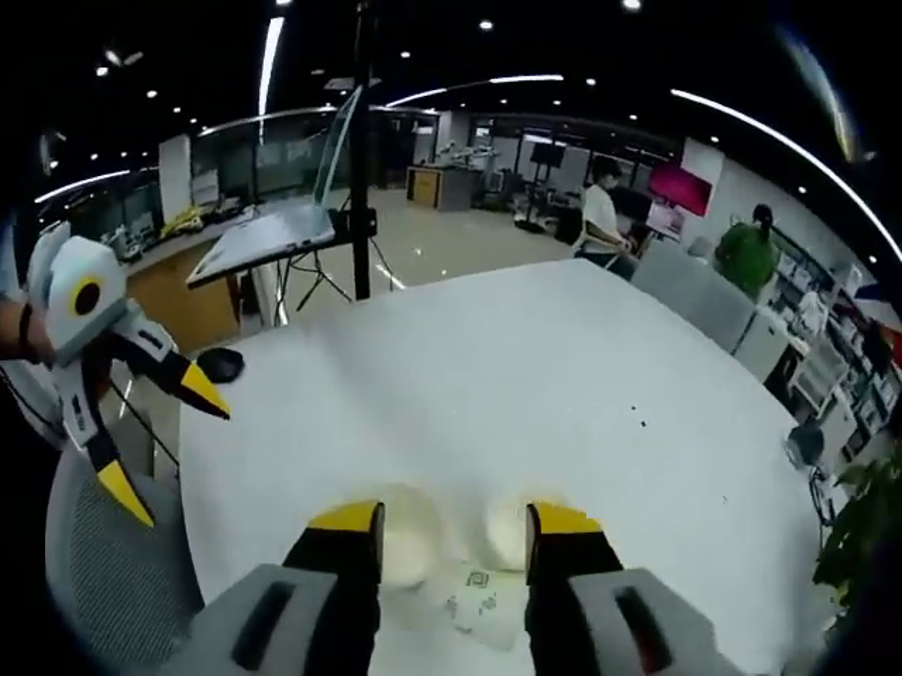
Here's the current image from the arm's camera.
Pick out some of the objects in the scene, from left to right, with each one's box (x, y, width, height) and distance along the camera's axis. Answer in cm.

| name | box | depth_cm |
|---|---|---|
| silver laptop | [186, 87, 175, 200] | 45.3 |
| black computer mouse | [197, 348, 47, 36] | 35.4 |
| wooden cabinet | [409, 168, 32, 40] | 400.4 |

